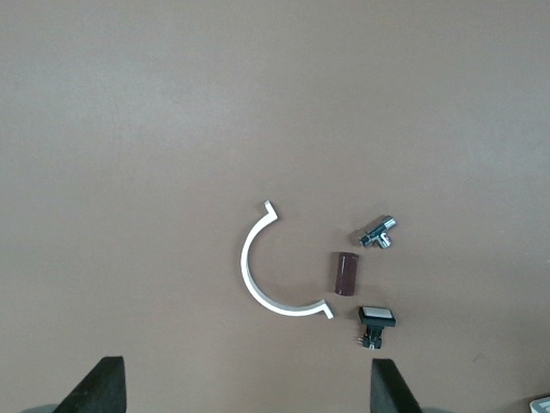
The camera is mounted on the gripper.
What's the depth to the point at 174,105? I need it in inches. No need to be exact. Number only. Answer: 24
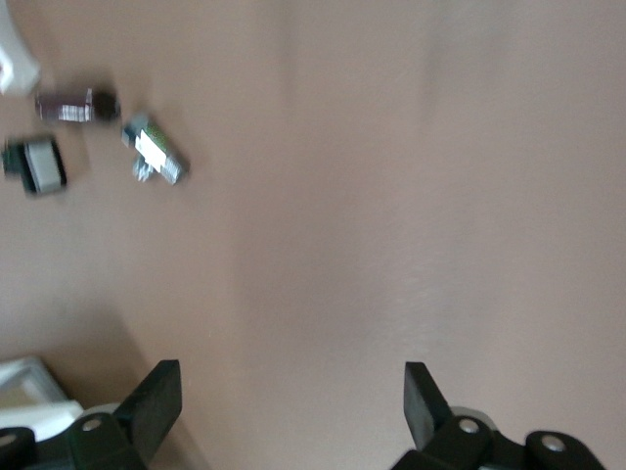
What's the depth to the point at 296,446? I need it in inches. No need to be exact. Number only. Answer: 17
